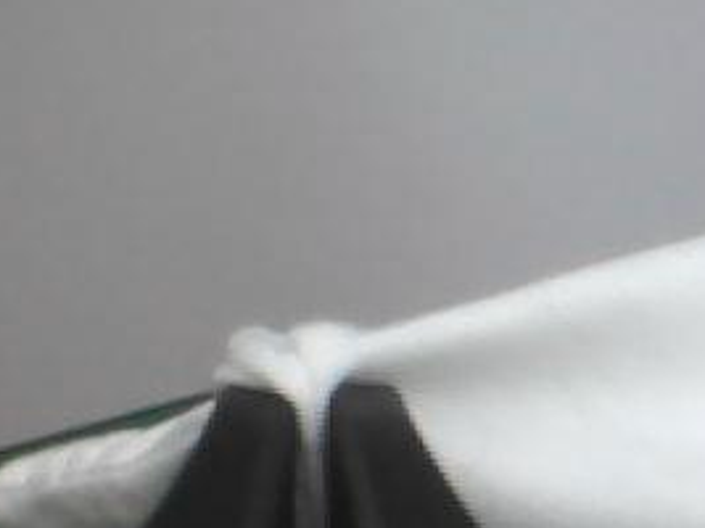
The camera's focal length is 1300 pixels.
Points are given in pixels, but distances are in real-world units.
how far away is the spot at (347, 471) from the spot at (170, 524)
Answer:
Roughly 0.6 inches.
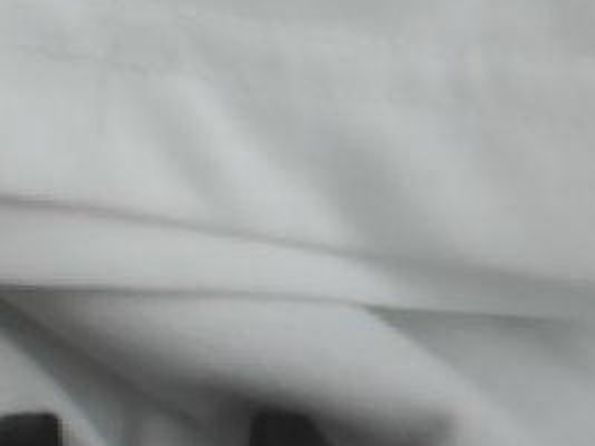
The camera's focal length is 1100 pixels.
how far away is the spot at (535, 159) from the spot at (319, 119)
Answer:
Roughly 1.0 inches.
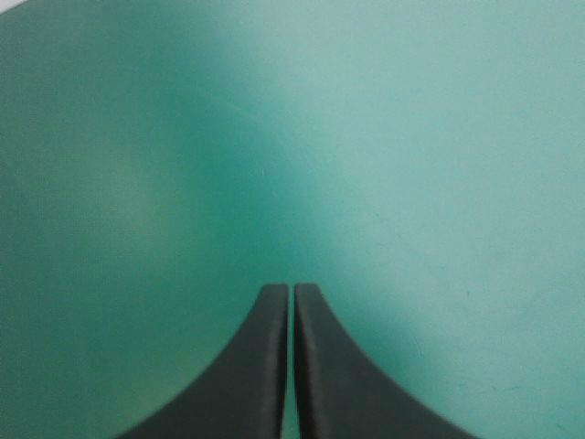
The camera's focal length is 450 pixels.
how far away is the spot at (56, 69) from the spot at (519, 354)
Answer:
Roughly 18.3 inches.
